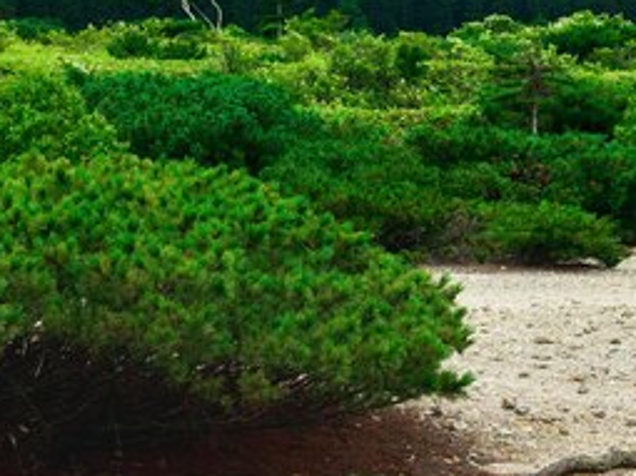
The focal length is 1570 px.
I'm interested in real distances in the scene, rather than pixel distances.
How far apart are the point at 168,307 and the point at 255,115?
12962 mm

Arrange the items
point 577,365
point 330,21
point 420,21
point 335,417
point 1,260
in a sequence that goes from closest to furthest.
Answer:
point 1,260 < point 335,417 < point 577,365 < point 330,21 < point 420,21

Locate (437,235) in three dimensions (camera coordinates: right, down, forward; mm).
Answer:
(1161, -27, 15257)

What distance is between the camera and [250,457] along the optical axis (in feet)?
21.5

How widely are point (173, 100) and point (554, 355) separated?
948 cm

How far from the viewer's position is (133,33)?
50764 millimetres

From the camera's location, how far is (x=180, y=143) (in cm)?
1717

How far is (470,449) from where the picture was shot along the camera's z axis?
7148mm

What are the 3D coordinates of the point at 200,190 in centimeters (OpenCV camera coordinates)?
(-54, -22, 725)

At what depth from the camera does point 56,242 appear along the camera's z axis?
18.3 feet

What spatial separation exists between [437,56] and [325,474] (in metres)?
33.6

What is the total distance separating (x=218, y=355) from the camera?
5.64m

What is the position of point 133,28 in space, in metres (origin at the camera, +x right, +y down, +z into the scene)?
(-6.49, -7.36, 54.57)

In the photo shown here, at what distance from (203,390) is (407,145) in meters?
13.9

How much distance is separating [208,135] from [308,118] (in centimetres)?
226

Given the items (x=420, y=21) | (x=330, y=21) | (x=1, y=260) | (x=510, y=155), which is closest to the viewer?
(x=1, y=260)

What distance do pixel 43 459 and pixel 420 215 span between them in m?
9.35

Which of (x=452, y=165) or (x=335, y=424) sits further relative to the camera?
(x=452, y=165)

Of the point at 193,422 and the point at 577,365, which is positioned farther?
the point at 577,365

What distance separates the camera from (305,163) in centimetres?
1698

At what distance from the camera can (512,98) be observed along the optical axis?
24001 millimetres

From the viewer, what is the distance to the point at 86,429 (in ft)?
20.1

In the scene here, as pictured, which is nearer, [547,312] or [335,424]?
[335,424]
